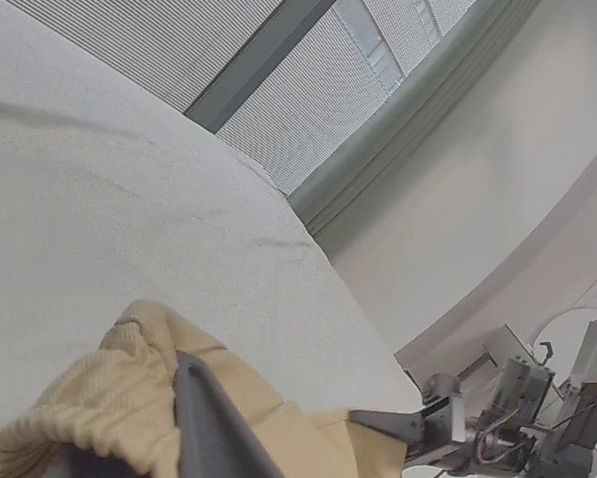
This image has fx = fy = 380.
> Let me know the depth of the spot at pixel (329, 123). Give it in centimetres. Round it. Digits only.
187
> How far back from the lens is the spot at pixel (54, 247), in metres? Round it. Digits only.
0.35
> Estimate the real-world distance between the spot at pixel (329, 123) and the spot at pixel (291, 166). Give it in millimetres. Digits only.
284
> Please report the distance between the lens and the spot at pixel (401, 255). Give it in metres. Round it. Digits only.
2.17
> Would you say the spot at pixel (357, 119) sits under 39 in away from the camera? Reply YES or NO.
NO.
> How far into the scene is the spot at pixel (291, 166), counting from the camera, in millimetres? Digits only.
1926
